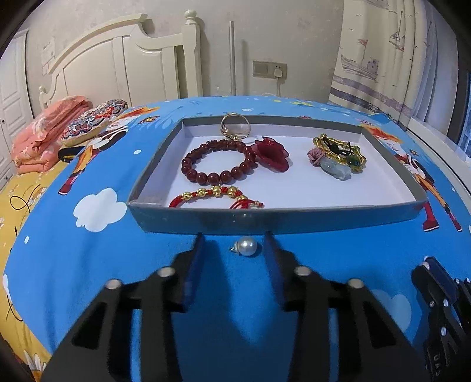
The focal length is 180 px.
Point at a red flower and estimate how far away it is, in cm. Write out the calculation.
Location: (270, 153)
Edge pixels: (254, 143), (287, 161)
Span in the image = √((287 − 254)² + (161 − 143)²) = 38 px
Real span ≈ 4.0 cm
Distance from the camera = focal length × real span ÷ span in the image = 180 × 4.0 ÷ 38 = 18.9 cm
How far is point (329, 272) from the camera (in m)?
0.107
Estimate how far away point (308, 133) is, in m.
0.242
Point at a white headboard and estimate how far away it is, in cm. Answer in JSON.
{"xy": [115, 60], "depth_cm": 65.5}
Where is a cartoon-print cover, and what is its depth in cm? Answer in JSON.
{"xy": [234, 324], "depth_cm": 8.8}
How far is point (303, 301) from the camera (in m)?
0.062
